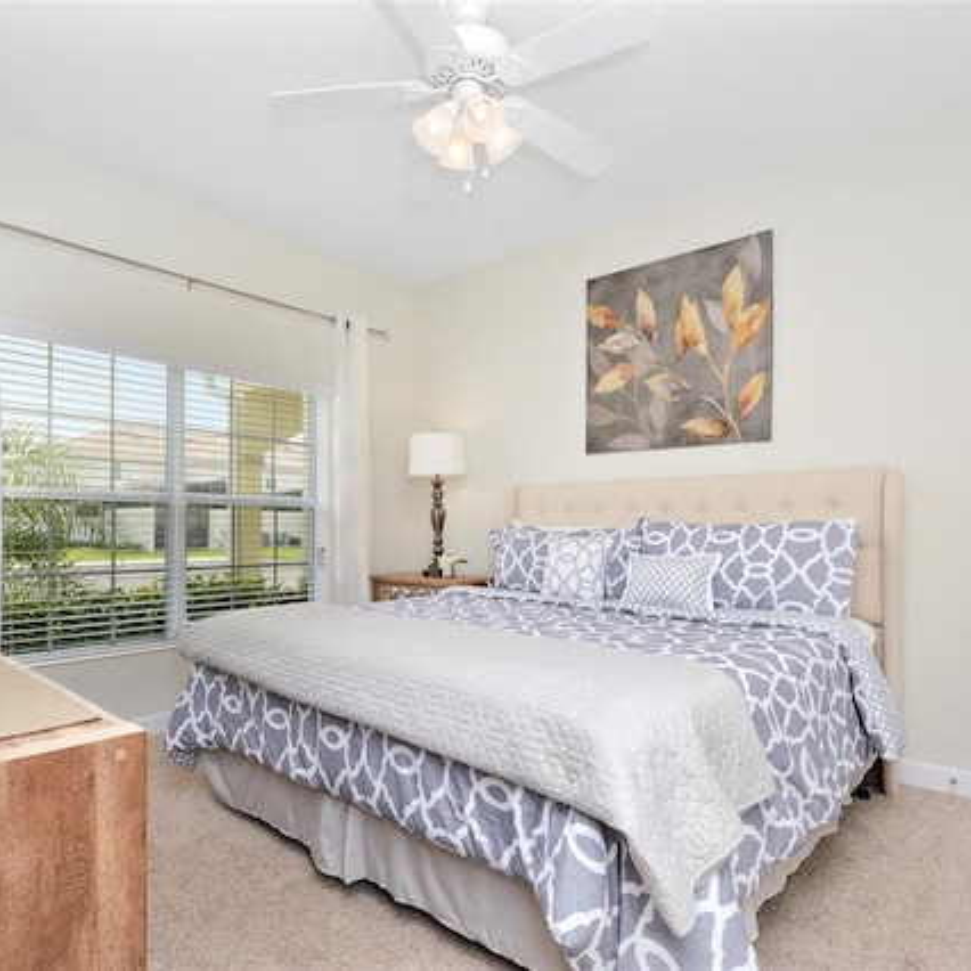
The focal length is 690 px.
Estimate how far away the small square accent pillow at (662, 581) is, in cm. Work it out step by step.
Endpoints: (621, 595), (713, 595)
Real size ≈ 36.3 cm
Size in the image = 713 − 621 = 92 px
Depth = focal length × real size / size in the image = 690 × 36.3 / 92 = 272.2 cm
